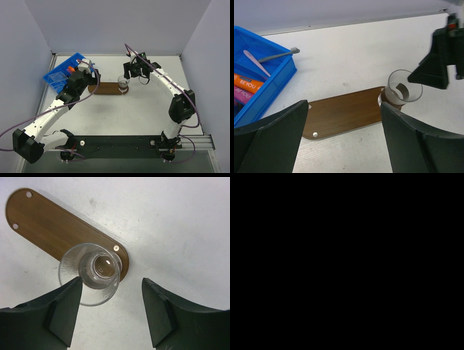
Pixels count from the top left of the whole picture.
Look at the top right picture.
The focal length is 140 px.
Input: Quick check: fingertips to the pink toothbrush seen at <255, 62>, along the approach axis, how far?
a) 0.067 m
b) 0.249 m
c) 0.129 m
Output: b
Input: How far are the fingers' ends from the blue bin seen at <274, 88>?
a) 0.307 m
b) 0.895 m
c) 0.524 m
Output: a
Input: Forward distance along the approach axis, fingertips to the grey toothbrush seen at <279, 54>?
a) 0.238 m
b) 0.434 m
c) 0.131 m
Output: a
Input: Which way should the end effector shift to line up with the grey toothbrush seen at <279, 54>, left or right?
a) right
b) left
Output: b
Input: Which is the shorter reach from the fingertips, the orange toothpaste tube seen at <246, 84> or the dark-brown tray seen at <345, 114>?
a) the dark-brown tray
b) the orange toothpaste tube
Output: a
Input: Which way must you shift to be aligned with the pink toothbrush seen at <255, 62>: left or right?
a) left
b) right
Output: a
